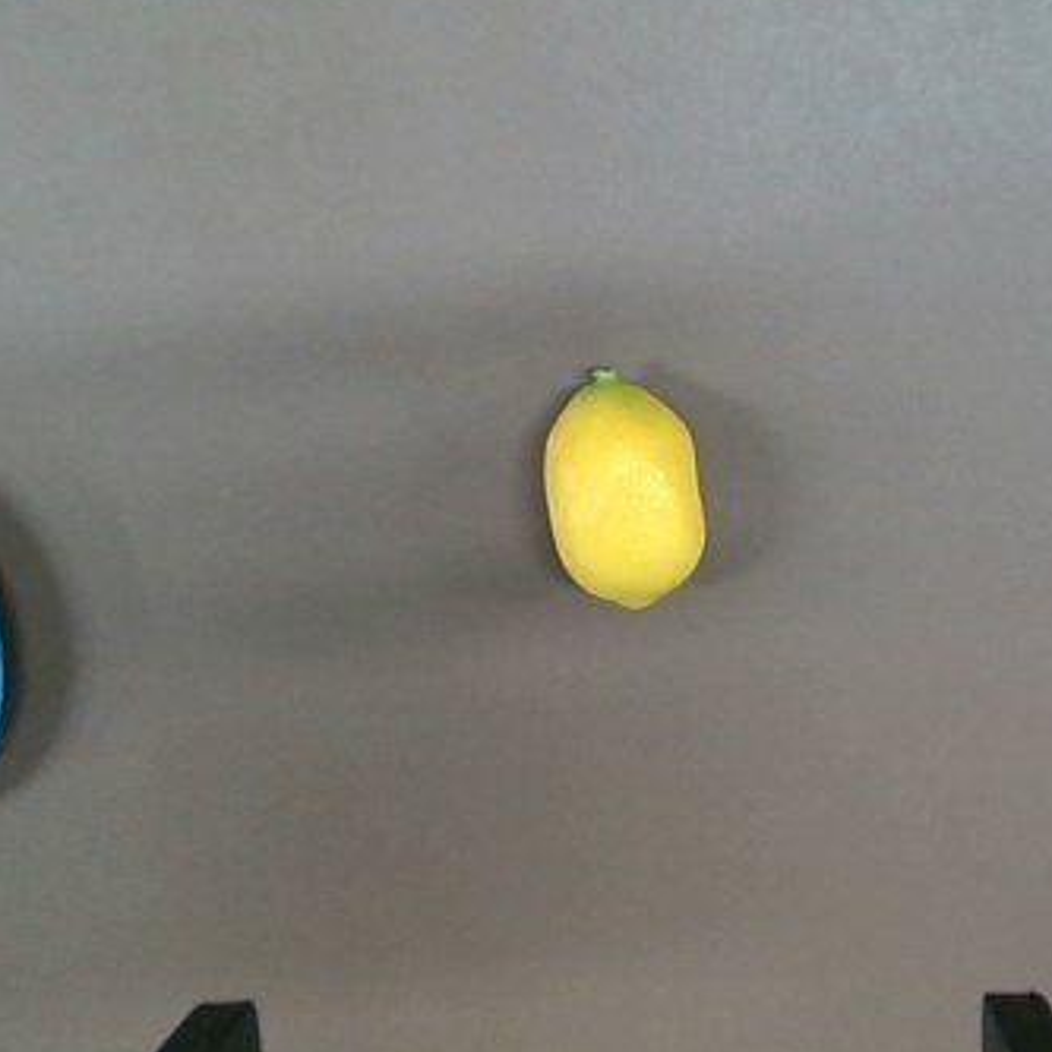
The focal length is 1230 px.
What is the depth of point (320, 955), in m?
0.585
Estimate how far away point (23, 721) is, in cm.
54.7
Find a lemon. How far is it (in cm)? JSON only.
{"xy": [623, 500], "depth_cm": 45.8}
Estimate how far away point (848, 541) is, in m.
0.515
